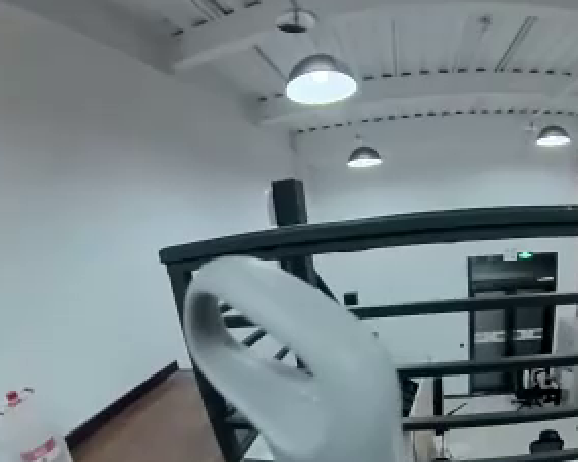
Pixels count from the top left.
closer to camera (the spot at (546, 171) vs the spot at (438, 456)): the spot at (438, 456)
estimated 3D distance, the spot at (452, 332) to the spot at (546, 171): 3.8 m
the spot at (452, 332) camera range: 5.4 m
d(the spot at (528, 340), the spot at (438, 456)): 3.6 m
